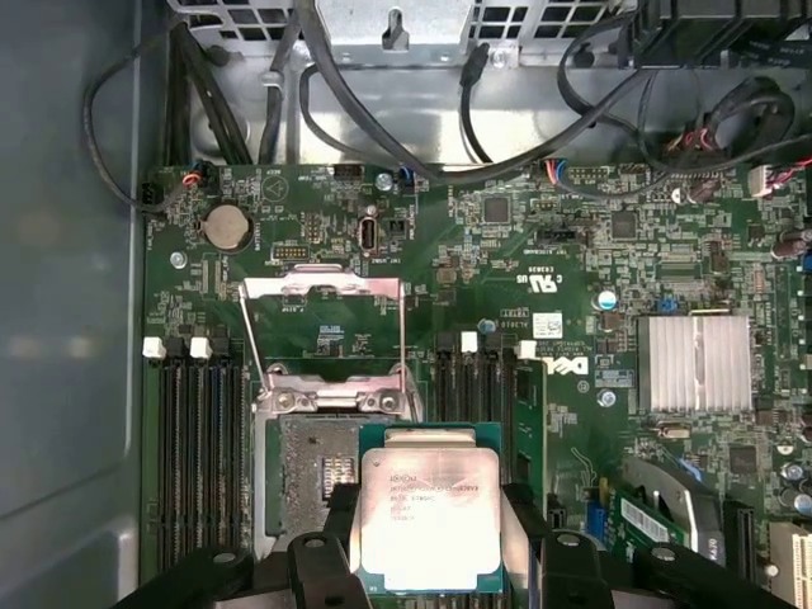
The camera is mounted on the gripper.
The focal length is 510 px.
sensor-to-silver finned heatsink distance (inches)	8.5
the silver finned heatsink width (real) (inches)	1.8
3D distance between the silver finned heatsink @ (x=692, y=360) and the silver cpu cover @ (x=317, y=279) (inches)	6.6
